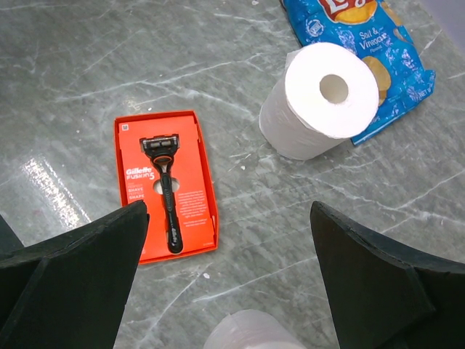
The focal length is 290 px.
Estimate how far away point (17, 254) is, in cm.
8.0
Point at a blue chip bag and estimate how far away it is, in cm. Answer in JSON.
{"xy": [365, 27], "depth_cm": 41.8}
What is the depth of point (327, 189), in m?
0.397
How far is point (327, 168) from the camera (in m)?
0.403
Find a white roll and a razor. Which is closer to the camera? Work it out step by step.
White roll: at (323, 102), depth ≈ 30.4 cm
Razor: at (160, 149), depth ≈ 34.4 cm
Depths: 30.4 < 34.4
Answer: white roll
